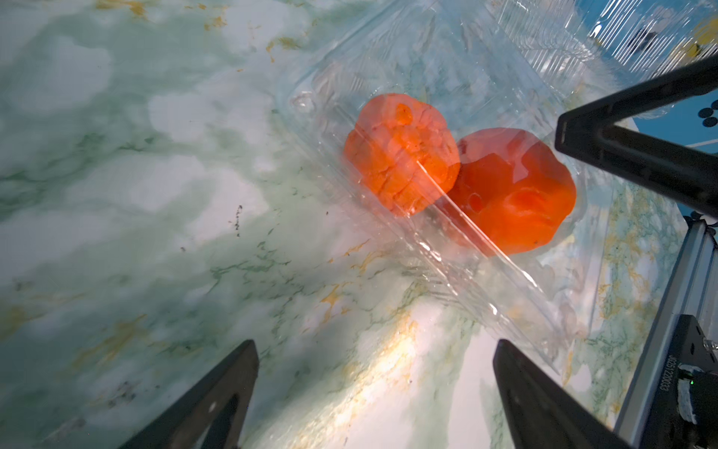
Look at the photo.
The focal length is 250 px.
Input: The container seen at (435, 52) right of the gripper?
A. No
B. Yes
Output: B.
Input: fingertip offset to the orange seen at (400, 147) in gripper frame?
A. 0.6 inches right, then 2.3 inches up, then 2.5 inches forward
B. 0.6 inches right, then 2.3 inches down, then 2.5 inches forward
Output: A.
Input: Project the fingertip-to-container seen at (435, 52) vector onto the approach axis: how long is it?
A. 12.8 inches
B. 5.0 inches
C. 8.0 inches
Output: C.
